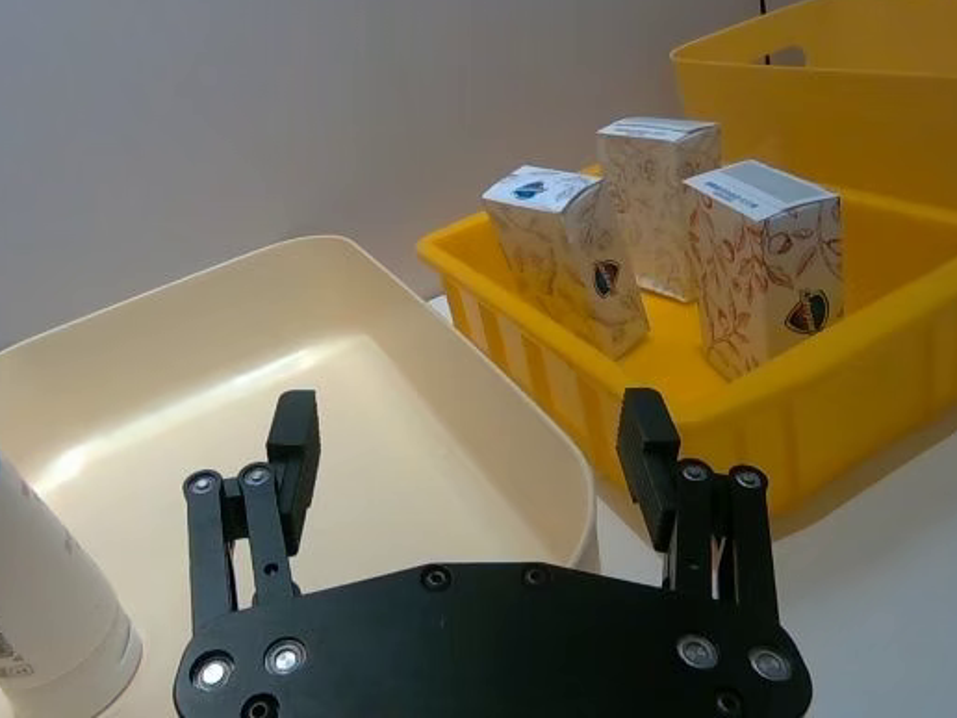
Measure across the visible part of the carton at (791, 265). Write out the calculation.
Actual span ≈ 6.2 cm
Opposite edges: (698, 272), (843, 262)
Span in pixels = √((843 − 698)² + (272 − 262)²) = 145 px
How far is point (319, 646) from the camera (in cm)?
12.1
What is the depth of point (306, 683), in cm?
11.5
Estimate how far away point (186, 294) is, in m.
0.456
